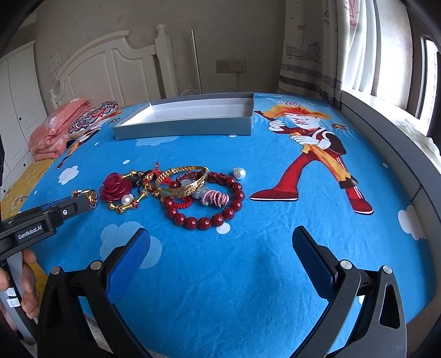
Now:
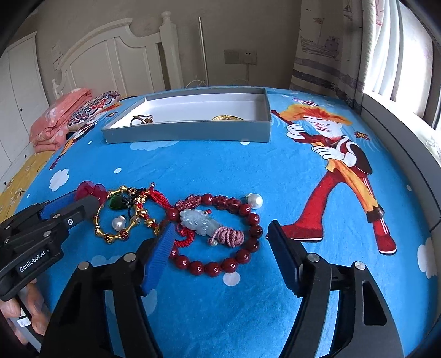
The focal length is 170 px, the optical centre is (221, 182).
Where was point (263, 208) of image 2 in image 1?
[246, 179]
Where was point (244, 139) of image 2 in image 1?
[232, 133]
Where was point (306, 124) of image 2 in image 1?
[286, 119]
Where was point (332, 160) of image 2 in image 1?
[307, 145]
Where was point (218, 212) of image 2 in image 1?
[210, 184]
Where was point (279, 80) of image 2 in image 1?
[267, 86]
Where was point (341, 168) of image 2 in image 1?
[315, 150]
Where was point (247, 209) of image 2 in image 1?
[232, 180]
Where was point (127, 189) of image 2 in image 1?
[136, 173]
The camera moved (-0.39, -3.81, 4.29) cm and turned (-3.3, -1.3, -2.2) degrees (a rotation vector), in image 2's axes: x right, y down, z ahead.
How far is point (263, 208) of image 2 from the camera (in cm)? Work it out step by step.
Match in image 1: (246, 179)
Lens distortion: small
Without the rotation = (246, 179) rotated by (3.3, 1.3, 2.2) degrees = (250, 170)
Parallax in y = 170 - 208 = -38 px
Pixels from centre = 170 - 182 = -12 px
Depth = (focal length * move down - pixels from centre * move ahead) / parallax = (170 * (-3.81) - (-12) * 4.29) / (-38) = (-647.7 - (-51.48)) / (-38) = -596.22 / (-38) = 15.7 cm
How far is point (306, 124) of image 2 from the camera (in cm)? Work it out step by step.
Match in image 1: (286, 119)
Lens distortion: too large to triangulate
Depth: about 25.9 cm
